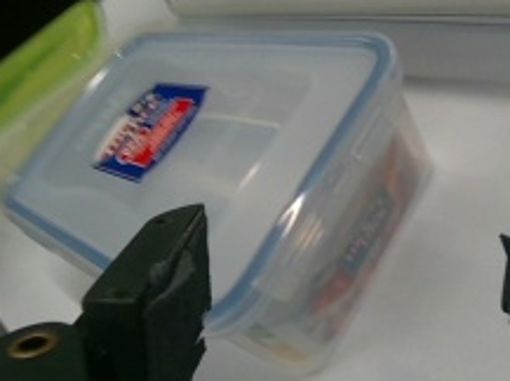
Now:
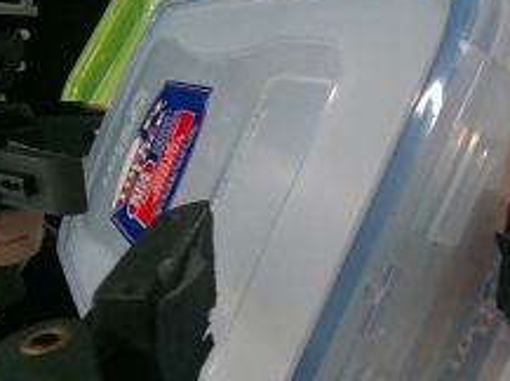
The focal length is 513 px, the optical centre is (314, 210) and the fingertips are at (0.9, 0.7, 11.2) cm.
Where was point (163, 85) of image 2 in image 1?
[154, 84]
